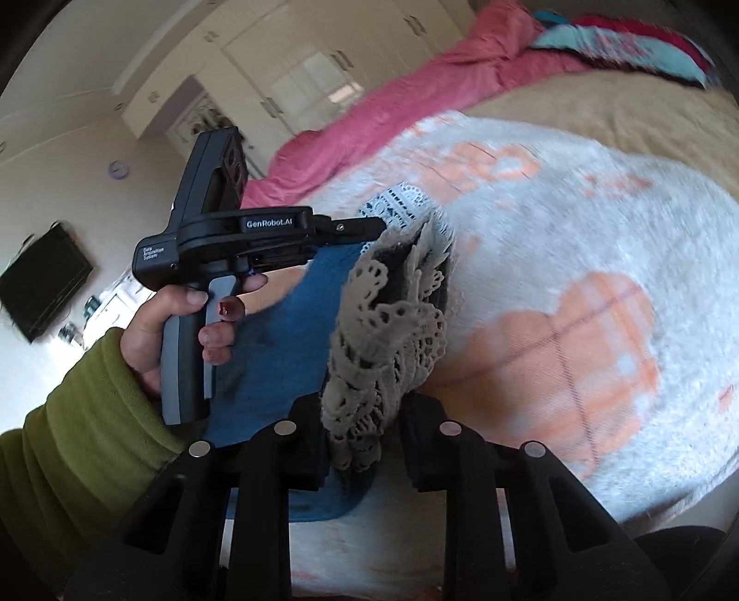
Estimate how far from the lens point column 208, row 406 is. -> 16.9 cm
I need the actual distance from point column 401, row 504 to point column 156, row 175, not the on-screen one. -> 344.2 cm
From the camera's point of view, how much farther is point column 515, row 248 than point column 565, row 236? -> 2.3 cm
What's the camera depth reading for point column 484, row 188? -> 25.2 cm
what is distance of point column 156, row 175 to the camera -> 220.3 cm
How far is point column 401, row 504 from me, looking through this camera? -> 10.9 cm
